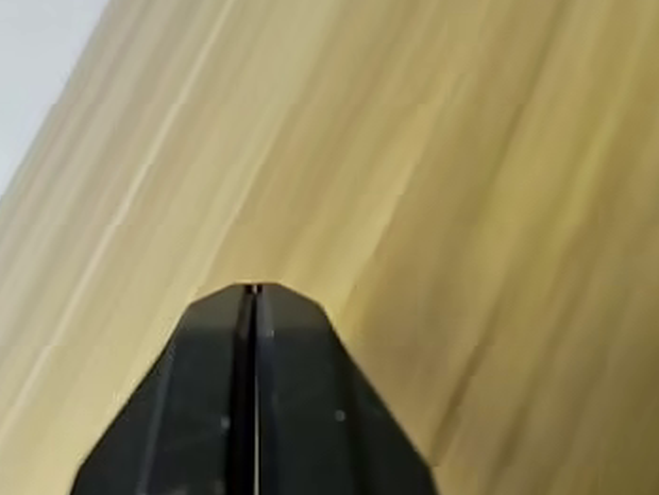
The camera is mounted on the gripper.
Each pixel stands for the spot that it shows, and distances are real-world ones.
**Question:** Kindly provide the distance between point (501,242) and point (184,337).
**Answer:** 7 cm

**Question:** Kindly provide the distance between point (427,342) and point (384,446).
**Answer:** 6 cm

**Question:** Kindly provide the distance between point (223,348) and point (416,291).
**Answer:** 6 cm

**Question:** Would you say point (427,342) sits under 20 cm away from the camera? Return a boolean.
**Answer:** true

